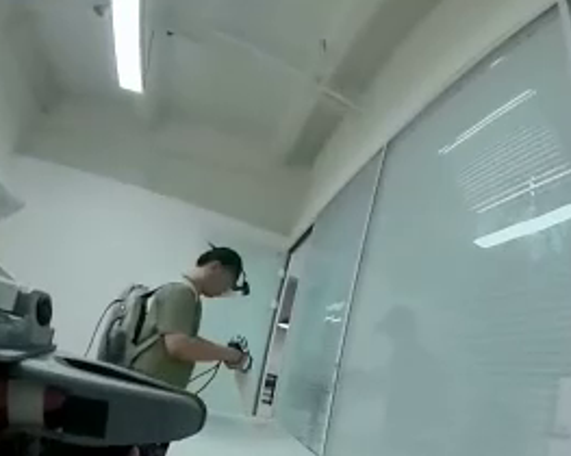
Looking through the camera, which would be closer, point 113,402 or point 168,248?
point 113,402

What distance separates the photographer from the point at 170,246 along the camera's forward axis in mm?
3244

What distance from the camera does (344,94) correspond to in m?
2.929

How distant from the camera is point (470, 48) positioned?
1.242 metres

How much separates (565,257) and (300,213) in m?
2.886

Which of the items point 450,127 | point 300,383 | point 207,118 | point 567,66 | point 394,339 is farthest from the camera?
point 207,118

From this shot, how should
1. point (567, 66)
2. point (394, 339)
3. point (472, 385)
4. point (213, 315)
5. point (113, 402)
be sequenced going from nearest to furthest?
point (113, 402) < point (472, 385) < point (567, 66) < point (394, 339) < point (213, 315)

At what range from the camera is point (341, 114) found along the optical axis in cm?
312.8

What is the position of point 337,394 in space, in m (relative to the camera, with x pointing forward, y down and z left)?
(1.218, 0.659, -0.178)

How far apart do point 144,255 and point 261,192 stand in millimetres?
1262

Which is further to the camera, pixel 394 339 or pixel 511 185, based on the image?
pixel 394 339

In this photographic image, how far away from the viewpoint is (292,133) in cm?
344.4

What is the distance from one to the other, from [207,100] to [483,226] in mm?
3174

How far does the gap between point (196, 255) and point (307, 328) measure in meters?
1.657

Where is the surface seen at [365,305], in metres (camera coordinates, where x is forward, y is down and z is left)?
(1.259, 0.295, -0.305)

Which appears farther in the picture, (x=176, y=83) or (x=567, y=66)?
(x=176, y=83)

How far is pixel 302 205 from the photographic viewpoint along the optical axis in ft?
11.220

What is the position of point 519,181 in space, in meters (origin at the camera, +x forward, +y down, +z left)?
(0.689, -0.152, -0.543)

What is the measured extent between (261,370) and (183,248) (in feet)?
4.345

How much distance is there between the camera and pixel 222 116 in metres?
3.562

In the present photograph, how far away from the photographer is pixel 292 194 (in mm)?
3678

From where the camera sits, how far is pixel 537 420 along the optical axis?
38.3 centimetres

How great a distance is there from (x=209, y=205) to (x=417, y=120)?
238.6 centimetres
